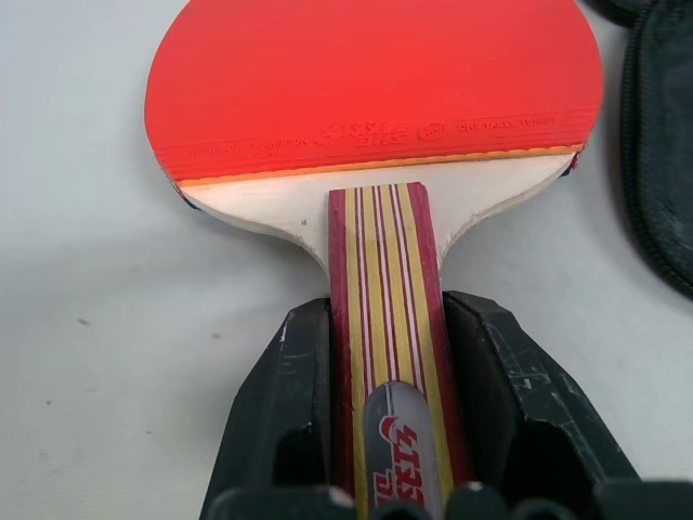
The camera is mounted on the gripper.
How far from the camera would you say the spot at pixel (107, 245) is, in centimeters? 12.3
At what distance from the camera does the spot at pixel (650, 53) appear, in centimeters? 12.0
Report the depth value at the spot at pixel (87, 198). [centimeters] 12.9
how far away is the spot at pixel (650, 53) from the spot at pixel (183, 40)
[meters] 0.145
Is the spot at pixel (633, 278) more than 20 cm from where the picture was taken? No.
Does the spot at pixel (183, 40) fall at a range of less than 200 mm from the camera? Yes.
